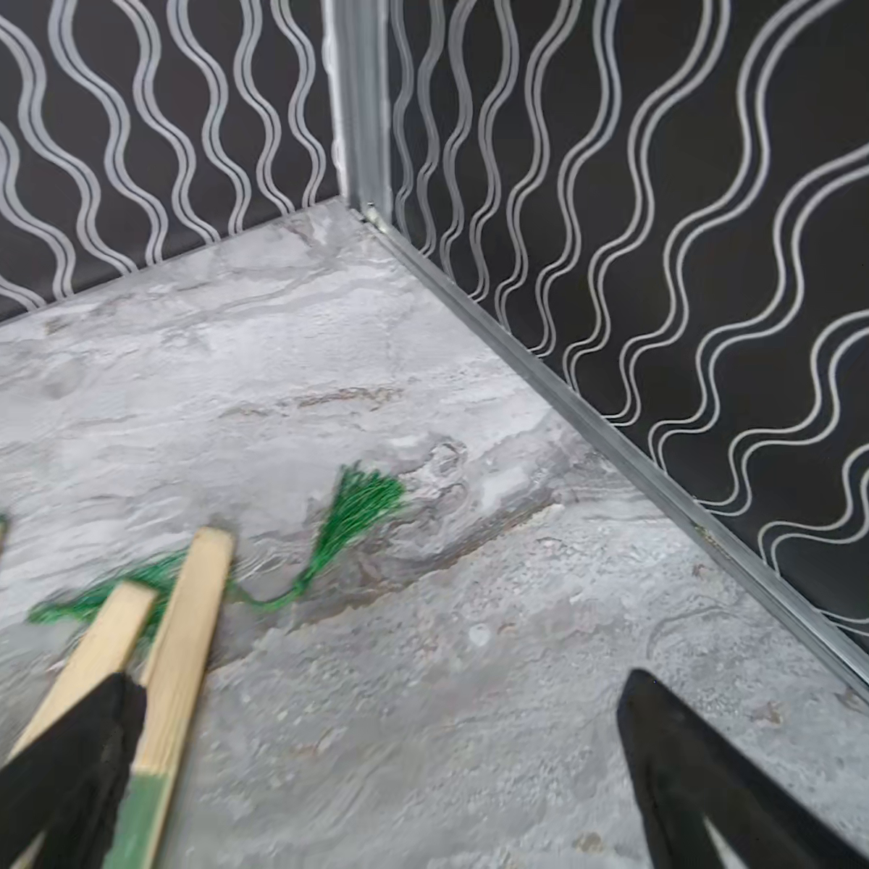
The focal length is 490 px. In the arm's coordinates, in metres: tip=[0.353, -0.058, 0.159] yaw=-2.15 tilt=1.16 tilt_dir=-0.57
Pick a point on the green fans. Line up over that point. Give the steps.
Green fans: at (173, 661)
Going straight down, the gripper lands at: (399, 792)
Error right in the picture: about -0.108 m
Error up in the picture: about 0.048 m
Picture right, in the arm's axes = (cos(yaw), sin(yaw)) = (cos(-2.15), sin(-2.15)) = (-0.547, -0.837)
Picture up, in the arm's axes = (-sin(yaw), cos(yaw)) = (0.837, -0.547)
Move = error right * picture right + error up * picture up = -0.108 * (-0.547, -0.837) + 0.048 * (0.837, -0.547) = (0.099, 0.064) m
New position = tip + move = (0.353, -0.058) + (0.099, 0.064) = (0.452, 0.006) m
Distance to move = sqrt(0.099^2 + 0.064^2) = 0.118 m
Lined up before the move (within 0.02 m)? 0.118 >= 0.02, so no
